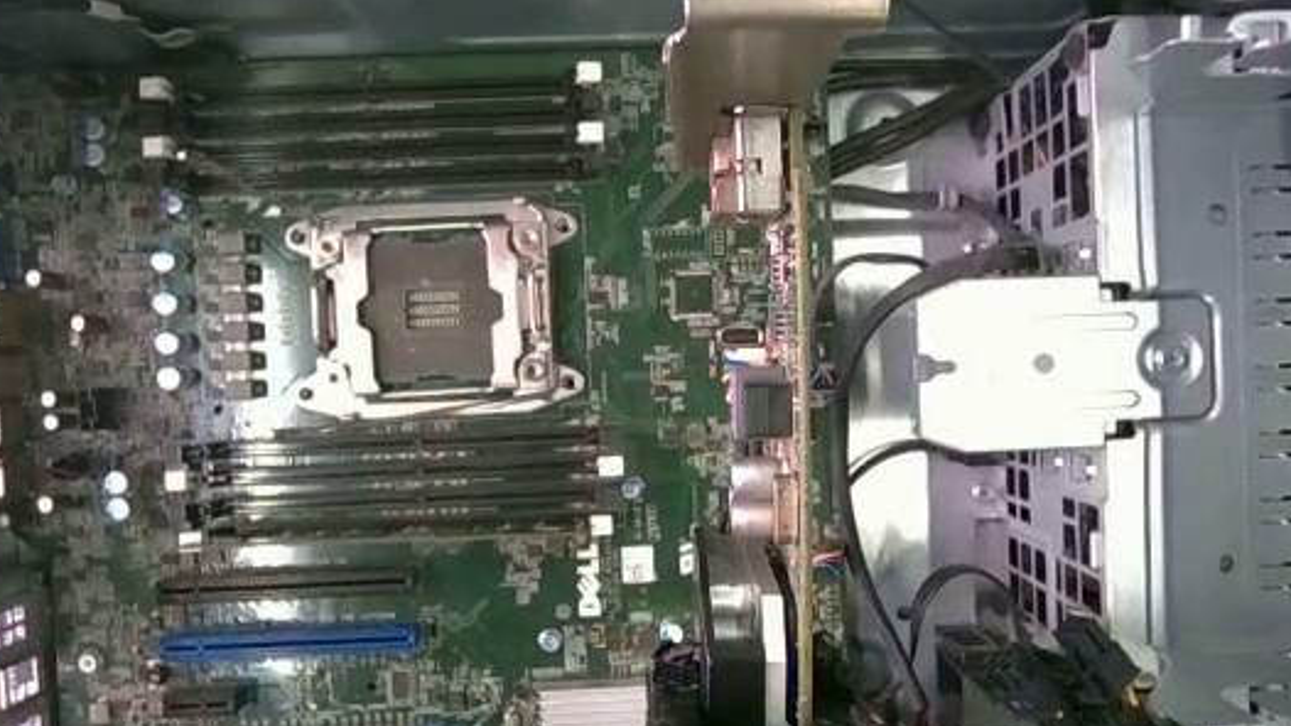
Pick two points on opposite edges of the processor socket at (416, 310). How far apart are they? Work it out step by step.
True span ≈ 8.4 cm
Opposite edges: (314, 315), (552, 304)
Span in pixels = √((552 − 314)² + (315 − 304)²) = 238 px
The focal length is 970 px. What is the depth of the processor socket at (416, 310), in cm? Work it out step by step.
Depth = focal length × true span ÷ span in pixels = 970 × 8.4 ÷ 238 = 34.2 cm
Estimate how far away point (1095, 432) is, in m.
0.272
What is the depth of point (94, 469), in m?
0.341
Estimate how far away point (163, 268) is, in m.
0.333
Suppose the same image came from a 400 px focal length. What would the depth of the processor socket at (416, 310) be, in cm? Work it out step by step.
Depth = focal length × true span ÷ span in pixels = 400 × 8.4 ÷ 238 = 14.1 cm
